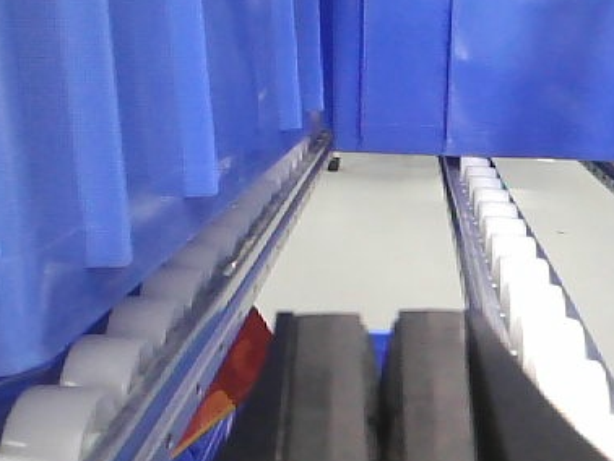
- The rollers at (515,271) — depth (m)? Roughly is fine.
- It's roughly 0.48 m from the lens.
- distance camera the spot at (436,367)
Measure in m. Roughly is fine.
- It's 0.09 m away.
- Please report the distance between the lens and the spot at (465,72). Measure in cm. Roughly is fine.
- The depth is 60 cm.
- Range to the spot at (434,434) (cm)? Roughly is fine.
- Looks like 9 cm.
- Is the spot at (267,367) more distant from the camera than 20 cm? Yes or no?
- No.
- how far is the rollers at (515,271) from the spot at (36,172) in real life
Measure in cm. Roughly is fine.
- Just about 33 cm.
